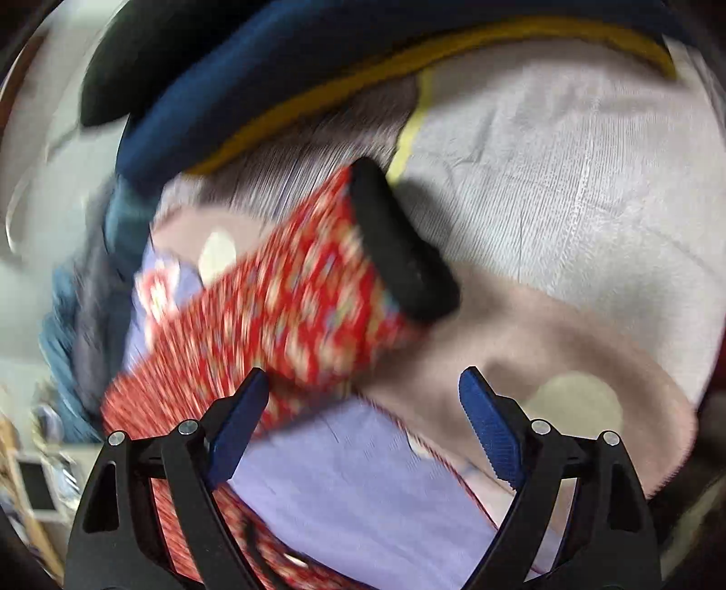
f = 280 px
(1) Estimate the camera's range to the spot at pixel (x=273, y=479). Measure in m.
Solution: Maybe 0.180 meters.
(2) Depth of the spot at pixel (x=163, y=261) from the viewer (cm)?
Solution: I'd estimate 29.8 centimeters.
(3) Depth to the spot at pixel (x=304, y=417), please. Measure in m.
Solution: Close to 0.171 meters.
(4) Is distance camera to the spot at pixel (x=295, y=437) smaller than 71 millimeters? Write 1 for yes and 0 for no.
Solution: 0
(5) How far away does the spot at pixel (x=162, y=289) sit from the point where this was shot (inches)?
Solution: Around 11.3 inches.
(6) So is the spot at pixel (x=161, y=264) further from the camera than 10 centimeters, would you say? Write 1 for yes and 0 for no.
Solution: 1
